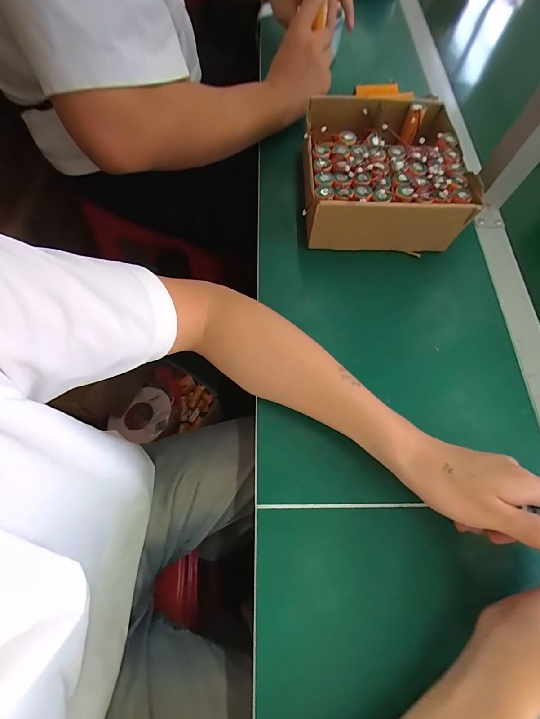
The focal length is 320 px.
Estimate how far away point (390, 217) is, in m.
0.370
